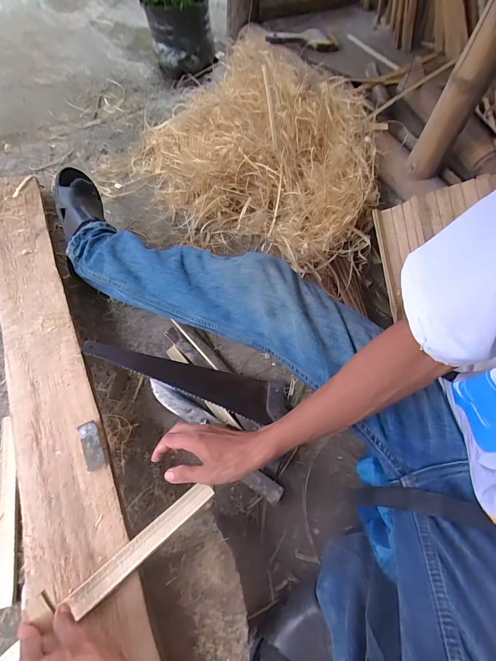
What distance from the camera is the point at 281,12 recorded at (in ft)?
3.458

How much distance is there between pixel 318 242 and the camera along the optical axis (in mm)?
722

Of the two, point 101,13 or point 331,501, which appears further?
point 101,13

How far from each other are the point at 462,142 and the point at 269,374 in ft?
2.040

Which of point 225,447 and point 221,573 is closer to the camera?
point 225,447

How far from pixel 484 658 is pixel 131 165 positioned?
1120 mm

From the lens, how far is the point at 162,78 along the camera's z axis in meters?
1.200

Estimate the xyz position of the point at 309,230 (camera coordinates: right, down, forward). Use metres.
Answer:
(0.139, -0.229, 0.753)

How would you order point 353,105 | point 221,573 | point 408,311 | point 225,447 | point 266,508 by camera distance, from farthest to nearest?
point 353,105
point 266,508
point 221,573
point 225,447
point 408,311

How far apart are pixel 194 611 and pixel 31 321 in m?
0.553

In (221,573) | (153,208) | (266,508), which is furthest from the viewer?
(153,208)

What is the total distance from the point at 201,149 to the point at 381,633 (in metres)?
0.916

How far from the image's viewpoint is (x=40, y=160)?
3.120 feet

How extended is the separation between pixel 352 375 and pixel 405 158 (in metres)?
0.632

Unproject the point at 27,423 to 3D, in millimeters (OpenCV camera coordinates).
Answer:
(-345, 145, 517)

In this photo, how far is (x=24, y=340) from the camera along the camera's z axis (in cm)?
60.7

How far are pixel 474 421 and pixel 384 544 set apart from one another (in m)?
0.260

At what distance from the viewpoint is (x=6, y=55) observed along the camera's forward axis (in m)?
1.173

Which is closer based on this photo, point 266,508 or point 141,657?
point 141,657

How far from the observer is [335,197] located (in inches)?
28.14

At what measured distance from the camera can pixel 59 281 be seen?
0.670 m

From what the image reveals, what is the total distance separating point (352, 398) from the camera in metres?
0.377

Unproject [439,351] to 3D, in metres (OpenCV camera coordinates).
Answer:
(0.191, 0.021, 0.328)
